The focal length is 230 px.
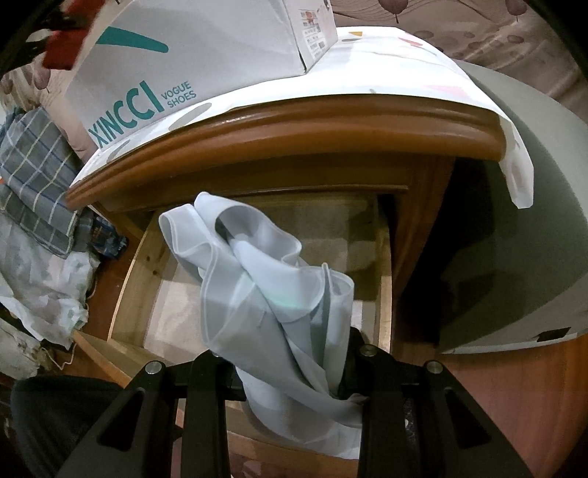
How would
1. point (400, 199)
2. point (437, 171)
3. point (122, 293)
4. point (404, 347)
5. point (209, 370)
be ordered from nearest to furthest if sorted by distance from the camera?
point (209, 370), point (437, 171), point (400, 199), point (122, 293), point (404, 347)

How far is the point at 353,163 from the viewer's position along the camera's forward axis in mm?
133

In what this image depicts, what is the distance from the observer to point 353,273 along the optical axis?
0.876 feet

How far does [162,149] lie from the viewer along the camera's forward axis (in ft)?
0.37

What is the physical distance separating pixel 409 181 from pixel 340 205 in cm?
18.9

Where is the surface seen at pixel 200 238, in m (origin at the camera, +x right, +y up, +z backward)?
(-0.032, 0.004, -0.074)

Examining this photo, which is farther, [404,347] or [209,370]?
[404,347]

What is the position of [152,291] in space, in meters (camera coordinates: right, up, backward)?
(-0.236, -0.069, -0.325)

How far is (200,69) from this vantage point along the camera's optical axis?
104 millimetres

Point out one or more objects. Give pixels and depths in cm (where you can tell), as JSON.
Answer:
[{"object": "grey cabinet", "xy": [522, 221]}, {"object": "XINCCI box", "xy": [191, 63]}, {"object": "open wooden drawer", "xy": [136, 279], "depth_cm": 29.3}]

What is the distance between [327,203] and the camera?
13.04 inches

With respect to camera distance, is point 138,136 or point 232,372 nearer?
point 232,372

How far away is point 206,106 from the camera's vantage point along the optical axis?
0.11 m

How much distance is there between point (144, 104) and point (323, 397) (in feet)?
0.76

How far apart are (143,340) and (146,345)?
0.043 feet

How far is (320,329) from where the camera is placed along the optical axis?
7.5cm

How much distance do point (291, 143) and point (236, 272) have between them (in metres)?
0.06

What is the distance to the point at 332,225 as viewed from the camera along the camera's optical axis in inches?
12.24
